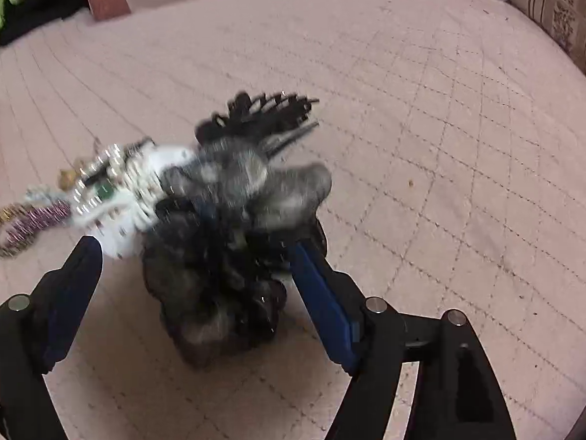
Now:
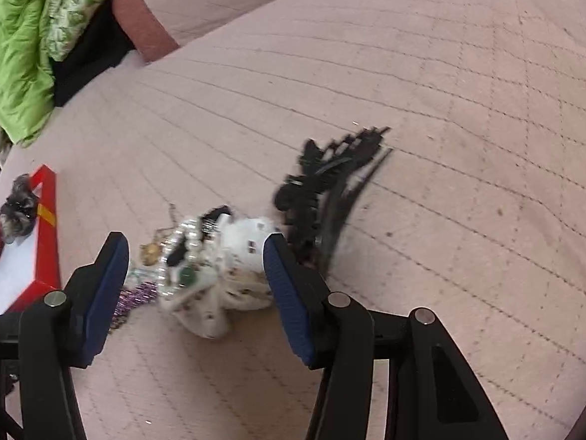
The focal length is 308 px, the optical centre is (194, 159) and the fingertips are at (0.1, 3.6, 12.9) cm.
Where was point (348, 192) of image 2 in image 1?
[270, 147]
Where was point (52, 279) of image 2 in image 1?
out of view
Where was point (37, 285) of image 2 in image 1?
out of view
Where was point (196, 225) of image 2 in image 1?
[121, 149]
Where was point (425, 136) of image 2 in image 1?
[347, 114]
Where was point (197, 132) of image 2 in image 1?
[134, 81]
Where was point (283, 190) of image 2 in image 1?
[206, 127]
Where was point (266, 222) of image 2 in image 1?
[188, 152]
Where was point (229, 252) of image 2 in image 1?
[151, 173]
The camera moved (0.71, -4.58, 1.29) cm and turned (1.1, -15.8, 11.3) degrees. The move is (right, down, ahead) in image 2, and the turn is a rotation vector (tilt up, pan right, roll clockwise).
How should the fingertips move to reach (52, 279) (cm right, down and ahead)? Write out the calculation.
Match in image 1: out of view, so can't triangulate
Estimated depth ≈ 29.9 cm
Right of the camera ≈ -16.0 cm
Down from the camera ≈ 13.4 cm
From the fingertips = (right, down, depth) − fingertips = (-16.0, 13.4, 29.9) − (0.1, 3.6, 12.9) = (-16.1, 9.8, 17.0) cm
If I closed now, would that point be between the fingertips? no
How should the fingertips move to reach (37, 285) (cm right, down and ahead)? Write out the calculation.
Match in image 1: out of view, so can't triangulate
Estimated depth ≈ 28.0 cm
Right of the camera ≈ -17.0 cm
Down from the camera ≈ 13.6 cm
From the fingertips = (right, down, depth) − fingertips = (-17.0, 13.6, 28.0) − (0.1, 3.6, 12.9) = (-17.1, 10.0, 15.1) cm
If I closed now, would that point be between the fingertips? no
